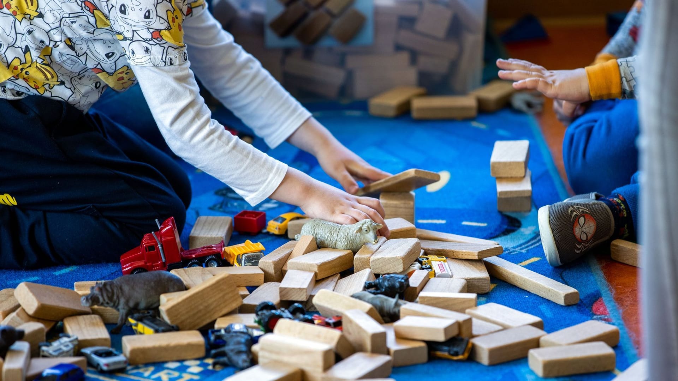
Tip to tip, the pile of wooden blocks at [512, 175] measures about 86 mm.
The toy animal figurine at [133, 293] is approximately 33 mm in width.
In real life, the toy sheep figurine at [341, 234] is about 82 mm long.
